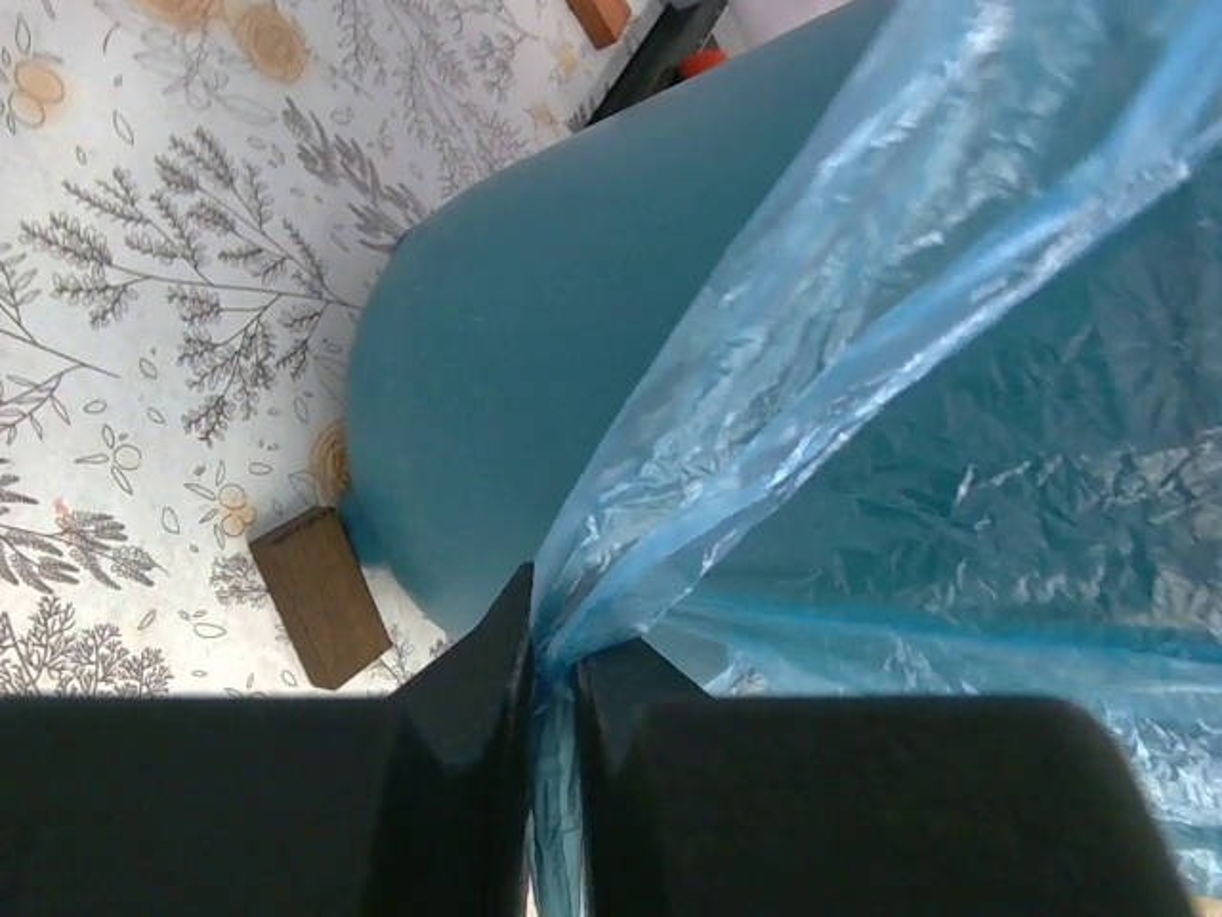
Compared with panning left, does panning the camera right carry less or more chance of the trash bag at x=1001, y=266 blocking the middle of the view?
More
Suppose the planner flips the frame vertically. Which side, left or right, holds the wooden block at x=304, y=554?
Left
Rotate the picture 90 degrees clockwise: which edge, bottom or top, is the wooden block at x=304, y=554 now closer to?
Top
